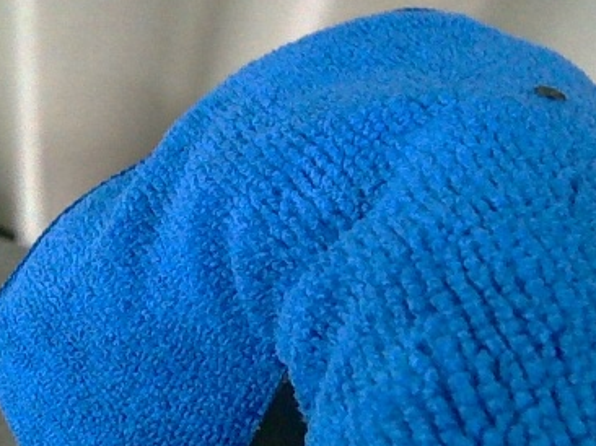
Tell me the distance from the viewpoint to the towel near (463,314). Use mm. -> 66 mm
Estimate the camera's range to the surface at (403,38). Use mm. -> 108 mm
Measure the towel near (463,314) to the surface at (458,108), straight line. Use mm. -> 31 mm
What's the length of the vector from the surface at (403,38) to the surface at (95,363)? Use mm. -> 76 mm
